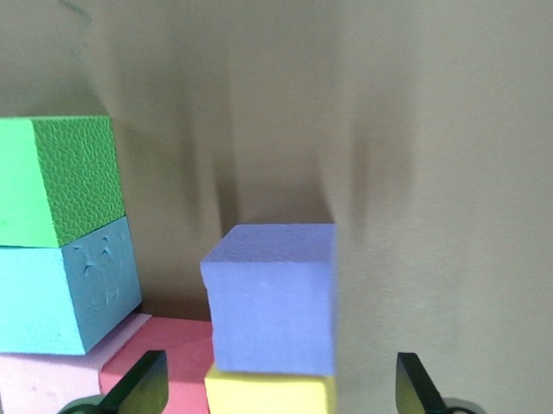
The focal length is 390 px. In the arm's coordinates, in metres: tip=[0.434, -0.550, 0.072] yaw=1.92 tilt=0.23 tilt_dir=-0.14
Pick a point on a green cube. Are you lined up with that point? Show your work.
Green cube: at (47, 178)
Going straight down, the gripper lands at: (289, 347)
Error right in the picture ~ -0.111 m
Error up in the picture ~ 0.080 m
Picture right, in the arm's axes = (cos(yaw), sin(yaw)) = (cos(1.92), sin(1.92)) = (-0.342, 0.940)
Picture up, in the arm's axes = (-sin(yaw), cos(yaw)) = (-0.940, -0.342)
Move = error right * picture right + error up * picture up = -0.111 * (-0.342, 0.940) + 0.080 * (-0.940, -0.342) = (-0.037, -0.132) m
New position = tip + move = (0.434, -0.550) + (-0.037, -0.132) = (0.397, -0.682) m
Length of the move = sqrt((-0.037)**2 + (-0.132)**2) = 0.137 m
Lined up (within 0.02 m)? 0.137 >= 0.02, so no
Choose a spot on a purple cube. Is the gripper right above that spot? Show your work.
Purple cube: at (271, 297)
Going straight down, the gripper lands at: (289, 347)
Error right in the picture ~ -0.008 m
Error up in the picture ~ 0.025 m
Picture right, in the arm's axes = (cos(yaw), sin(yaw)) = (cos(1.92), sin(1.92)) = (-0.342, 0.940)
Picture up, in the arm's axes = (-sin(yaw), cos(yaw)) = (-0.940, -0.342)
Move = error right * picture right + error up * picture up = -0.008 * (-0.342, 0.940) + 0.025 * (-0.940, -0.342) = (-0.021, -0.016) m
New position = tip + move = (0.434, -0.550) + (-0.021, -0.016) = (0.413, -0.566) m
Length of the move = sqrt((-0.021)**2 + (-0.016)**2) = 0.026 m
Lined up (within 0.02 m)? 0.026 >= 0.02, so no
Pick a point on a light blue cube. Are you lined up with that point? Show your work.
Light blue cube: at (57, 283)
Going straight down, the gripper lands at: (289, 347)
Error right in the picture ~ -0.115 m
Error up in the picture ~ 0.028 m
Picture right, in the arm's axes = (cos(yaw), sin(yaw)) = (cos(1.92), sin(1.92)) = (-0.342, 0.940)
Picture up, in the arm's axes = (-sin(yaw), cos(yaw)) = (-0.940, -0.342)
Move = error right * picture right + error up * picture up = -0.115 * (-0.342, 0.940) + 0.028 * (-0.940, -0.342) = (0.013, -0.118) m
New position = tip + move = (0.434, -0.550) + (0.013, -0.118) = (0.447, -0.668) m
Length of the move = sqrt(0.013**2 + (-0.118)**2) = 0.119 m
Lined up (within 0.02 m)? 0.119 >= 0.02, so no
